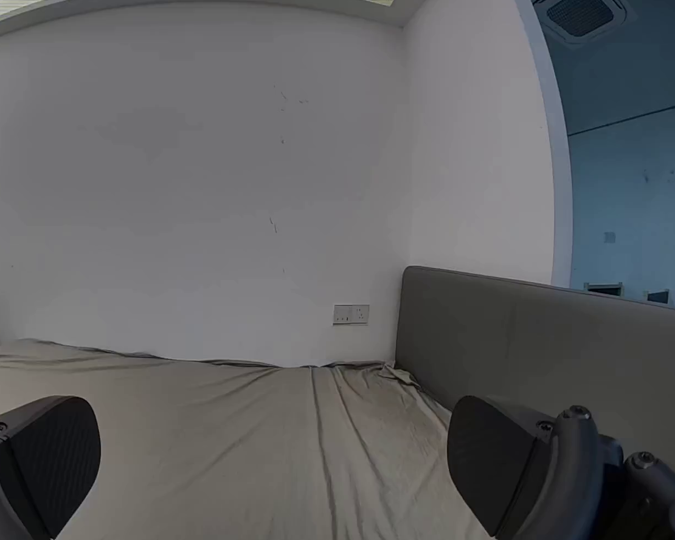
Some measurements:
Depth of the spot at pixel (201,224) from the viewer? Measure in feet. Round it.
Roughly 4 feet.
what's the real distance the spot at pixel (151,436) to the spot at pixel (69,84)
Measure in feet. Round it.
About 5 feet.
What depth would a depth sensor at the camera report for the spot at pixel (342,248)? Measure in feet. Round it.
Roughly 5 feet from the viewpoint.
What's the z-distance of the spot at pixel (151,436) from the camera? Measure in feet. Round it.
The camera is 2 feet from the spot at pixel (151,436).
Camera-to-spot at pixel (273,202) range? Measure in feet. Round it.
Maybe 4 feet.
The spot at pixel (153,487) is how far from the spot at pixel (342,248)? Measure in feet. Round it.
Estimated: 4 feet.
